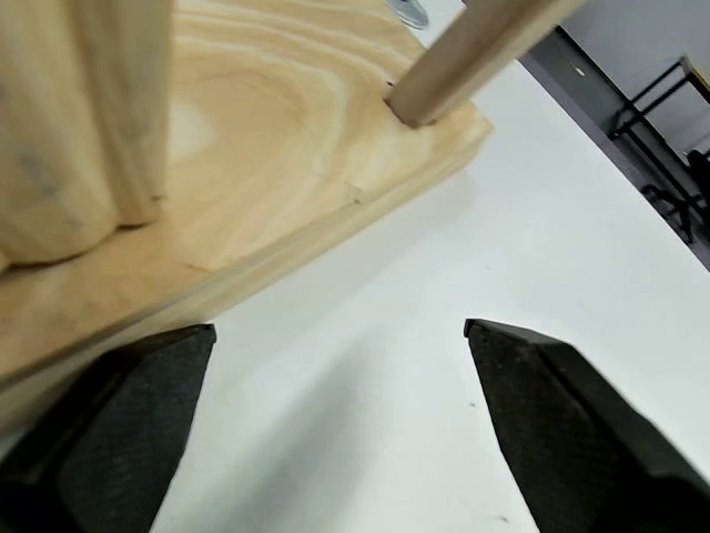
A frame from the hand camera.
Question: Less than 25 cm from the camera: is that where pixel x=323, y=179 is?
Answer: Yes

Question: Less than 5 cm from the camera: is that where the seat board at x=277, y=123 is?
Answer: No

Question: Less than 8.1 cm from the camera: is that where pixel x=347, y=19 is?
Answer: No

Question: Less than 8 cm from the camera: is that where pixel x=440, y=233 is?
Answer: No

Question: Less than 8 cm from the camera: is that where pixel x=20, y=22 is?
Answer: Yes

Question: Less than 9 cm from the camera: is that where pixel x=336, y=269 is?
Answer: No

